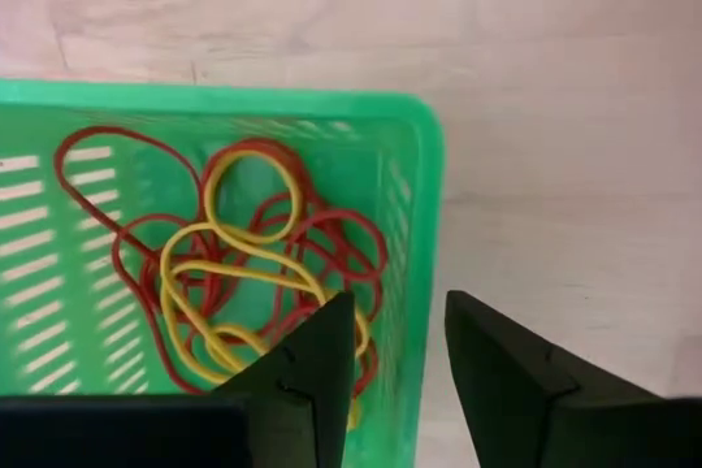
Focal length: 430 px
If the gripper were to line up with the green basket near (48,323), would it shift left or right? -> left
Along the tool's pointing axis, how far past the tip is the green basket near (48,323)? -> 0.6 in
